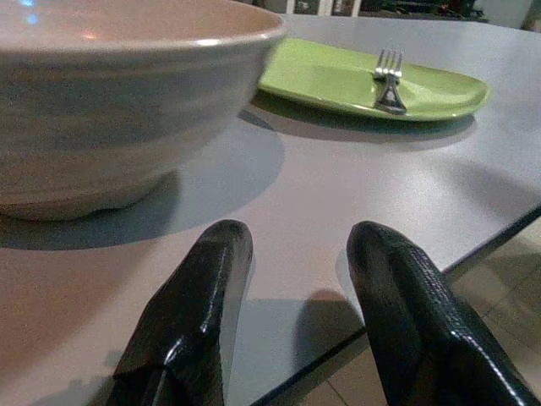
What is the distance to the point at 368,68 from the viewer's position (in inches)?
12.98

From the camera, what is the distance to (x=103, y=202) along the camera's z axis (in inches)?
4.80

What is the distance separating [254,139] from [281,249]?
0.093 metres

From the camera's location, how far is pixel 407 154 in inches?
7.95

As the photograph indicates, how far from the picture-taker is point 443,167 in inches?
7.56

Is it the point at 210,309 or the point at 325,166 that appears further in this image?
the point at 325,166

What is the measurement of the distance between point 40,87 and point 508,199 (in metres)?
0.192

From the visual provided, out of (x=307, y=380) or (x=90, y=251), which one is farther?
(x=90, y=251)

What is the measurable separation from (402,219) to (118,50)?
0.125m

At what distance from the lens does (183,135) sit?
93 mm

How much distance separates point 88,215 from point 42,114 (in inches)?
2.81

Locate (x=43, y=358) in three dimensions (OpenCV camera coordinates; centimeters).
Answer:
(-5.8, 3.9, 8.6)

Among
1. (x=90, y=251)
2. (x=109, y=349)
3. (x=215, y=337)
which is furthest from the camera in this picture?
(x=90, y=251)

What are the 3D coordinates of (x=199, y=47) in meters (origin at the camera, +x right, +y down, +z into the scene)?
(-0.015, -0.032, 0.070)

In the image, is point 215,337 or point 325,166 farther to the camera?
point 325,166

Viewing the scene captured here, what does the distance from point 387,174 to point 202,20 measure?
0.396 feet

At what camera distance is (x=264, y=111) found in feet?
0.766

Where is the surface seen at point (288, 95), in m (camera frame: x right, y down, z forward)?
(0.010, -0.068, 0.217)

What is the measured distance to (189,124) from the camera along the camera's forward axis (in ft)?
0.296

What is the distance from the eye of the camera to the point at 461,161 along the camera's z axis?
0.661ft

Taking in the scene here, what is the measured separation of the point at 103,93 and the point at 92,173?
29 millimetres

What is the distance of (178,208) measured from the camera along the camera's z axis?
140mm

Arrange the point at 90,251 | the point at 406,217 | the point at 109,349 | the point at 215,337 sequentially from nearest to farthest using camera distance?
1. the point at 215,337
2. the point at 109,349
3. the point at 90,251
4. the point at 406,217
